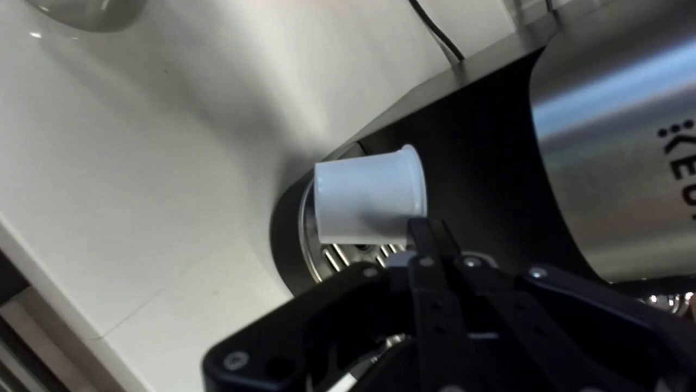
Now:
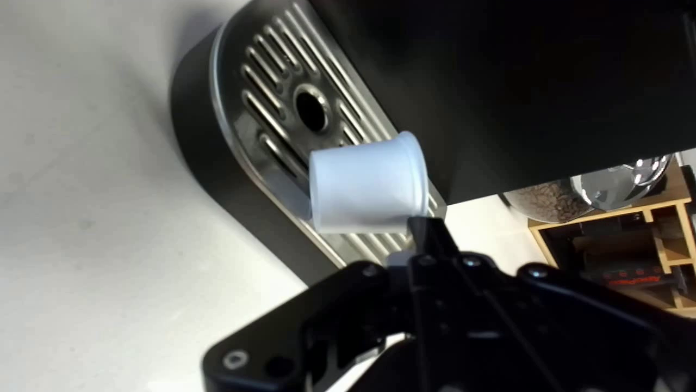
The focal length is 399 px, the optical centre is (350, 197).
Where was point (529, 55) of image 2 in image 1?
[517, 215]
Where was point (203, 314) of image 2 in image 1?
hidden
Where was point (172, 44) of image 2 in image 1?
[279, 184]
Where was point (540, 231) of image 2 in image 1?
hidden
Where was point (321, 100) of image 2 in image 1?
hidden
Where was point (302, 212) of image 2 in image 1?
hidden
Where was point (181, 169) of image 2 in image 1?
[271, 264]
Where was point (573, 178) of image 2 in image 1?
hidden
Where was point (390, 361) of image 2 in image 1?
on the gripper
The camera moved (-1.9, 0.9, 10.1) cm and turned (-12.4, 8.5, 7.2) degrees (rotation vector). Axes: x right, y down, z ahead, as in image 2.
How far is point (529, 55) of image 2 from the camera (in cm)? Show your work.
In image 1: (517, 215)
Lens distortion: small
Corrected for the turn = (517, 215) rotated by (12.4, -8.5, -7.2) degrees = (449, 112)
Disparity in x = 449 - 529 = -80 px
Pixels from centre = 449 - 350 = 99 px
Depth = (focal length × move right - pixels from centre × move ahead) / disparity = (399 × (-1.9) - 99 × 10.1) / (-80) = (-758.1 - 999.9) / (-80) = -1758 / (-80) = 22.0 cm
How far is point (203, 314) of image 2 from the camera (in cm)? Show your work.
In image 1: hidden, so can't triangulate
Depth ≈ 18.8 cm
